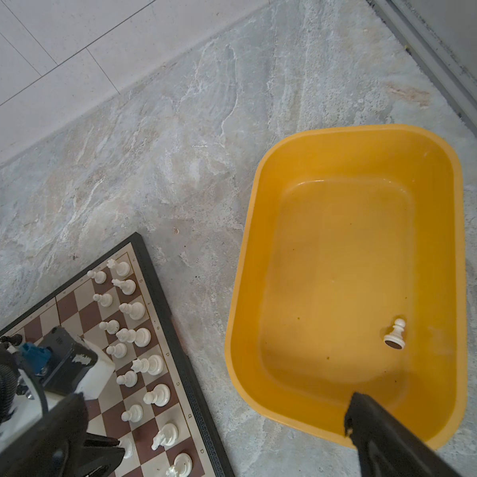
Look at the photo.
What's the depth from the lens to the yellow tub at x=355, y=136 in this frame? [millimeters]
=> 253mm.
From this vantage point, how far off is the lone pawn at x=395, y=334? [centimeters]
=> 24.1cm.
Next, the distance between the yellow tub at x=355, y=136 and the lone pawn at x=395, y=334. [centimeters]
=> 17.5cm.
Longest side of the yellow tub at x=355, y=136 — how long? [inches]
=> 9.8in.
